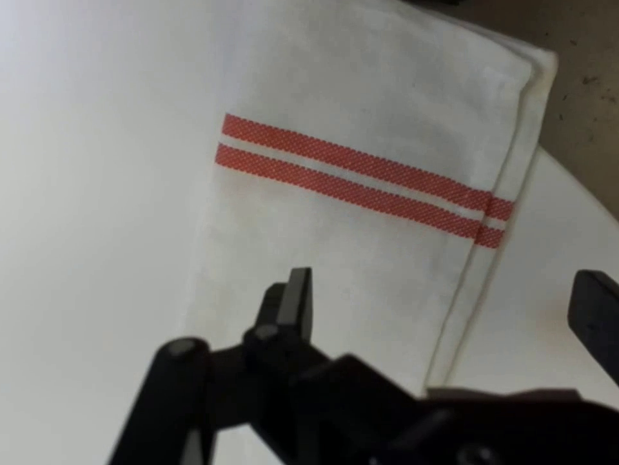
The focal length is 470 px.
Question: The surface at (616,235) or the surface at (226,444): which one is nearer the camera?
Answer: surface at (616,235)

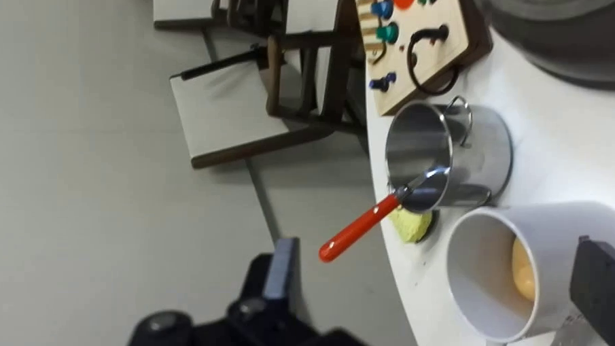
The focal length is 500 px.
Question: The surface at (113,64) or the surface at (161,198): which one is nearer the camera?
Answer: surface at (161,198)

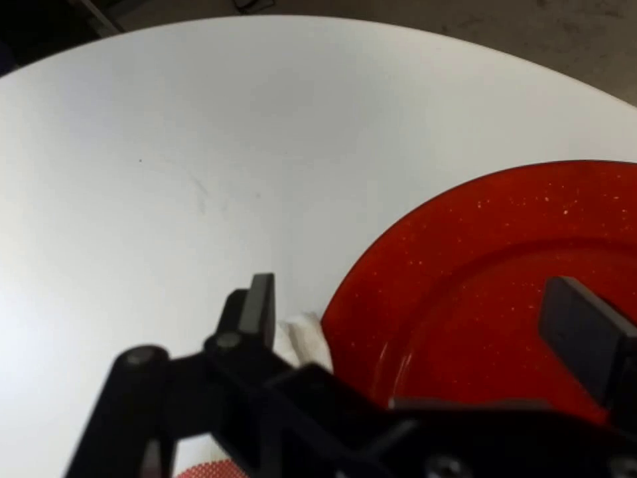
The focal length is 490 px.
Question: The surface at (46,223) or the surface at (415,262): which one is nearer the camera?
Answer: surface at (415,262)

